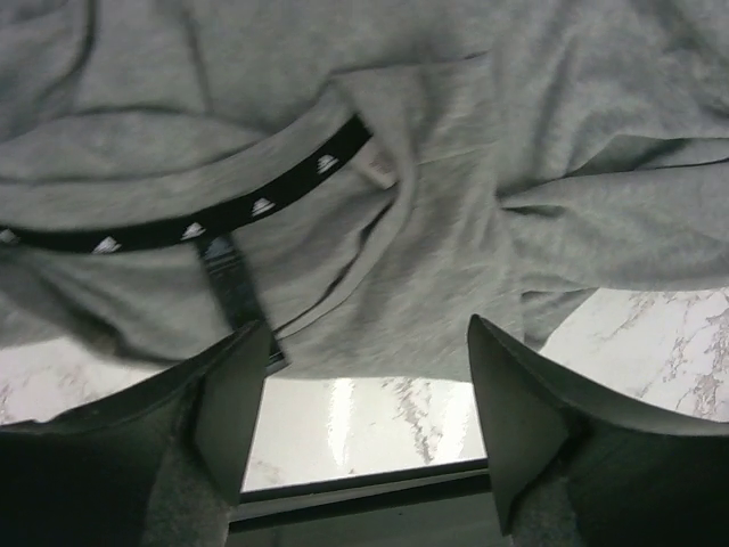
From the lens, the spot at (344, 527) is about 31.5 centimeters away.
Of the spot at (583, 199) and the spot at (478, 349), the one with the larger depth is the spot at (583, 199).
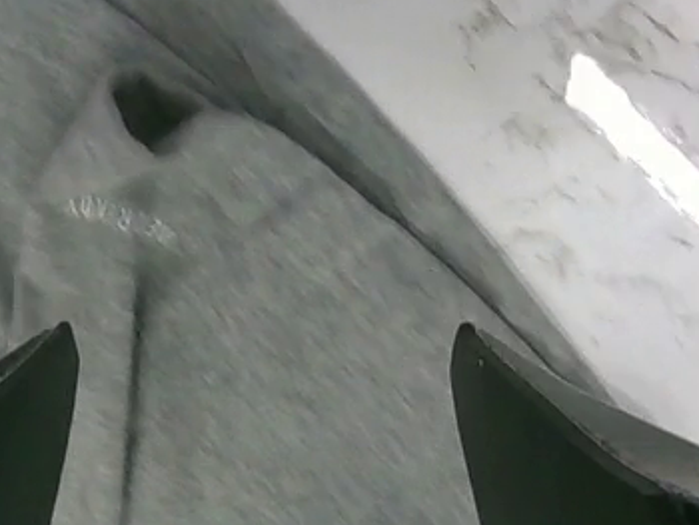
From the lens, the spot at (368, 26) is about 18.9 centimeters away.
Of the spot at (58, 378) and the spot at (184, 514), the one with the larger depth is the spot at (184, 514).
